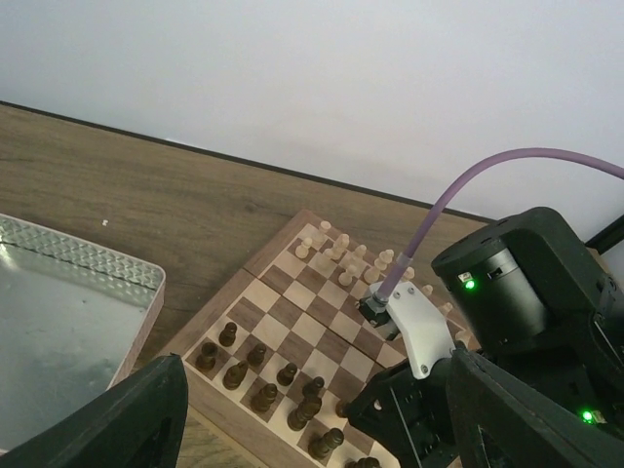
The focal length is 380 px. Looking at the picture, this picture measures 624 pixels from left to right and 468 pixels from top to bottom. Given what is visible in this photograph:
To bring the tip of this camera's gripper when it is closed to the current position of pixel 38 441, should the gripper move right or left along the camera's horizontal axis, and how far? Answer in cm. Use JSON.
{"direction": "left", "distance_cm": 4.2}

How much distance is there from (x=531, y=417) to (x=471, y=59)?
559 millimetres

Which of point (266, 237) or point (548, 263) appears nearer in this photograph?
point (548, 263)

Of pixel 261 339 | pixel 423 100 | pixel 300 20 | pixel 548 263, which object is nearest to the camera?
pixel 548 263

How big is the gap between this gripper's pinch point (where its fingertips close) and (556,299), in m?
0.15

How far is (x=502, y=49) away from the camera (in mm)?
508

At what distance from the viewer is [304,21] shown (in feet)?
1.53

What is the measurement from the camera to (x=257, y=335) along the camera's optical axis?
0.38m

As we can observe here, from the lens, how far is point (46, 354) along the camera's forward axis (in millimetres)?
325

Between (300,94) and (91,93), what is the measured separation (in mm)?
286

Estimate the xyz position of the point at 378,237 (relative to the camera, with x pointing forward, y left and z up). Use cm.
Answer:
(58.0, -9.5, 0.0)

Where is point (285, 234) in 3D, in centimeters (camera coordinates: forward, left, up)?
(48.3, 3.9, 0.4)

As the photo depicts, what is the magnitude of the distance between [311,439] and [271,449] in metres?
0.04

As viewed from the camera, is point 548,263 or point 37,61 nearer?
point 548,263

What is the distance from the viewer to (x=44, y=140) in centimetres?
47.8

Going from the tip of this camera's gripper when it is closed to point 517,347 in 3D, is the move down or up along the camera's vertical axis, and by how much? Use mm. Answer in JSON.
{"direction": "down", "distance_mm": 23}

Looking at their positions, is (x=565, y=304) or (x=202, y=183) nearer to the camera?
(x=565, y=304)

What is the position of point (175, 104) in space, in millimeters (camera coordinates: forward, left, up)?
(536, 198, 187)

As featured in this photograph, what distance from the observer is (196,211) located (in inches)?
19.34

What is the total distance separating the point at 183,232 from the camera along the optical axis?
1.517 feet

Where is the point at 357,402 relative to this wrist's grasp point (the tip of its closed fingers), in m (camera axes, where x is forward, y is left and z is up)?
(0.215, -0.033, -0.100)

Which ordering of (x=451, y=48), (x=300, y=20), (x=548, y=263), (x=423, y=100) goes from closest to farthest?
(x=548, y=263) < (x=300, y=20) < (x=451, y=48) < (x=423, y=100)

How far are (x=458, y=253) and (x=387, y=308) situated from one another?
0.285 ft

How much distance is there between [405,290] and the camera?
0.30 meters

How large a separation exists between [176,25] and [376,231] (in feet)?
1.26

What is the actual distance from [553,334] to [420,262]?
0.39 m

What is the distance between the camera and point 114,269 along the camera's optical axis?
378 millimetres
